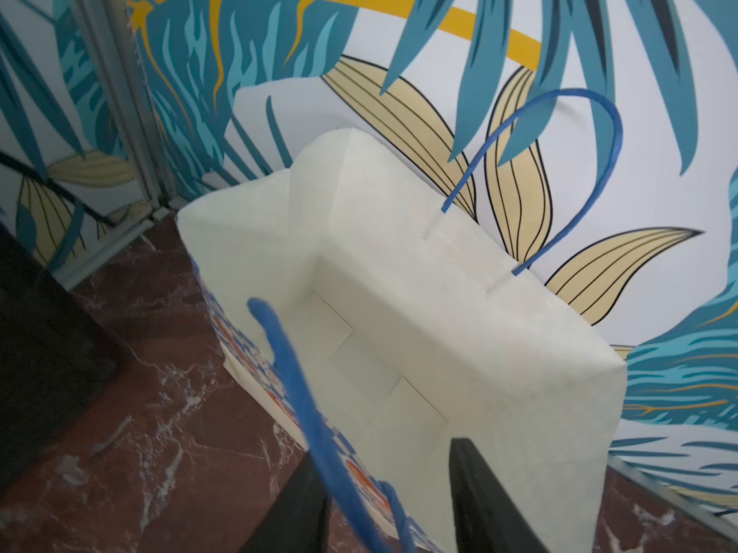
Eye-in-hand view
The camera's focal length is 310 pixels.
- If I'm looking through this camera, how far away is the point at x=193, y=31?
(A) 31.5 centimetres
(B) 15.8 centimetres
(C) 7.9 centimetres
(D) 62.8 centimetres
- (A)
- What's the camera's distance to the point at x=454, y=48?
(A) 23.3 centimetres
(B) 10.8 centimetres
- (A)
- distance camera the point at x=113, y=461
(A) 22.1 centimetres
(B) 33.5 centimetres
- (B)
- Say how much deeper the point at x=62, y=47 sits than the point at x=609, y=124.
(A) 10.4 centimetres
(B) 5.2 centimetres
- (A)
- Does the point at x=508, y=40 sit beyond the 14 centimetres mark from the camera?
(A) No
(B) Yes
- (B)
- Please estimate how far the point at x=62, y=47 lies from the point at x=113, y=461.
(A) 26.3 centimetres
(B) 39.0 centimetres
- (B)
- From this vantage point, how far off is the point at x=136, y=419?
(A) 35.6 centimetres
(B) 7.4 centimetres
(C) 16.3 centimetres
(D) 78.1 centimetres
- (A)
